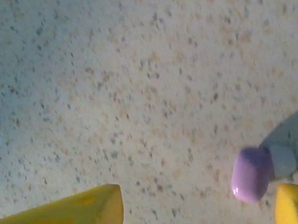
Prompt: Does the loose bud at 254,172 sit on the left-hand side of the gripper in this picture?
Response: No.

Prompt: Measured only along the gripper's pointing direction, how far away from the fingertips is the loose bud at 254,172?
Response: Roughly 2.6 cm.

